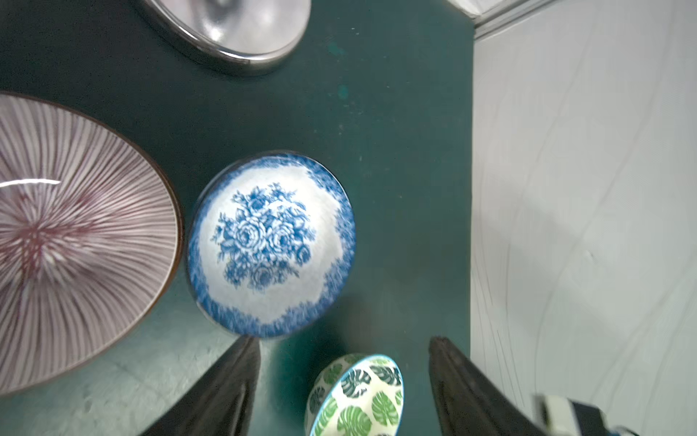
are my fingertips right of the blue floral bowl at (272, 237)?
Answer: Yes
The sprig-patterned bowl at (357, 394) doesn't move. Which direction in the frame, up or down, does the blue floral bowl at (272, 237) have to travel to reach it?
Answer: down
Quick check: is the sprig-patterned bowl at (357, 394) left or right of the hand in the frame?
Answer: right
